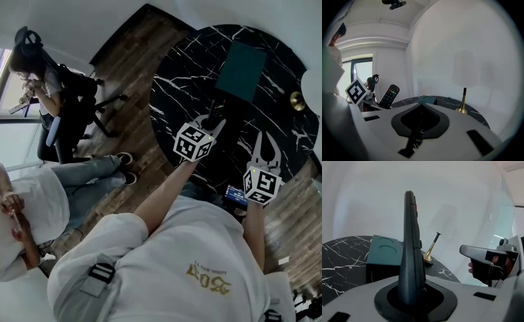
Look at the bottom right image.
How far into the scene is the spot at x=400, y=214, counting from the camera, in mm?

519

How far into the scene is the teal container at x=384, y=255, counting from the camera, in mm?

220

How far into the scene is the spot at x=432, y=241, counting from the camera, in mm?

649

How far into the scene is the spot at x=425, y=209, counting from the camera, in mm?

543

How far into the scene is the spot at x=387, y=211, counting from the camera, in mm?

487

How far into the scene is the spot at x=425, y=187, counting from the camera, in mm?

481

